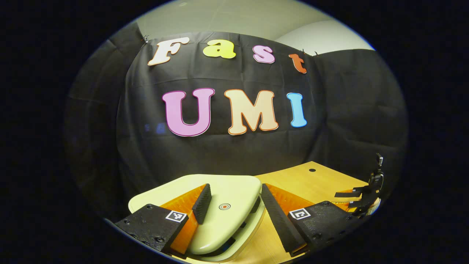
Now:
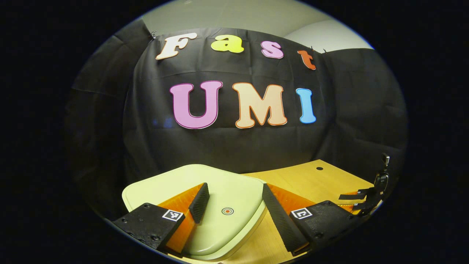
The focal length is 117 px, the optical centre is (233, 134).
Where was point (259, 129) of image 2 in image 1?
[251, 135]
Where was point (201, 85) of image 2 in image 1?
[193, 93]
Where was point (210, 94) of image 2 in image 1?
[202, 101]
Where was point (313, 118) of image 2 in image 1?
[304, 122]
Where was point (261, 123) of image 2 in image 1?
[253, 129]
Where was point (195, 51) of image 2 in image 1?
[187, 56]
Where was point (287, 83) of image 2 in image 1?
[278, 88]
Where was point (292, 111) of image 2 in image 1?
[283, 116]
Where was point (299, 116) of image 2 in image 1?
[290, 120]
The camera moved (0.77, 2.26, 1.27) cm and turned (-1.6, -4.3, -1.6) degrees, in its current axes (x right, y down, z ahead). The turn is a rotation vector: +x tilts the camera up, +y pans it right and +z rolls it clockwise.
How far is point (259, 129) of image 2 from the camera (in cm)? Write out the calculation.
In image 1: (251, 135)
Lens distortion: small
Without the rotation = (251, 135) rotated by (1.6, 4.3, 1.6) degrees = (260, 132)
Parallax in y = 132 - 129 = 3 px, too small to triangulate
Estimated depth: about 68.1 cm
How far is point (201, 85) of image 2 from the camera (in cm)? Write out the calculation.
In image 1: (193, 93)
Lens distortion: too large to triangulate
Estimated depth: about 58.2 cm
